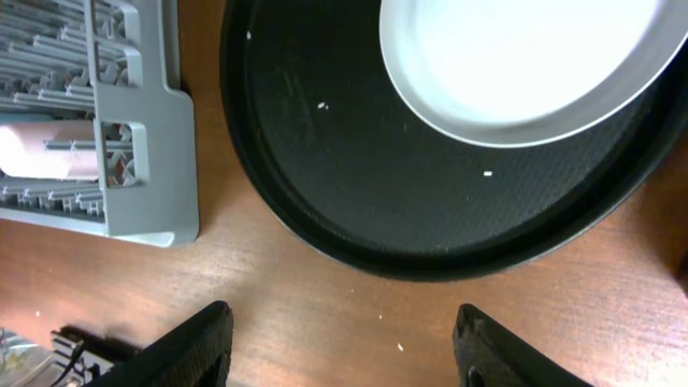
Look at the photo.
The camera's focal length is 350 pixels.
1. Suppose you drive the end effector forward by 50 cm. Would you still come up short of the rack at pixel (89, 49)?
No.
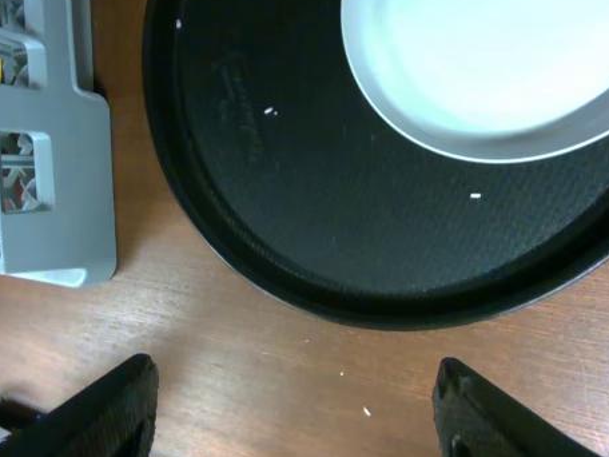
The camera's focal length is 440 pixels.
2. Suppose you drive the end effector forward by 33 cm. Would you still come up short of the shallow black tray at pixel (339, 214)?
No.
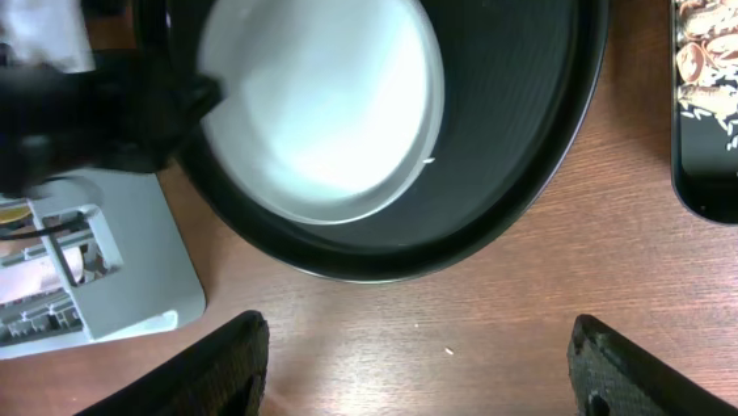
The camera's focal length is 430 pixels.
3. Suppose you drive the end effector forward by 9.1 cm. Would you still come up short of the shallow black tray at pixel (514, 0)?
Yes.
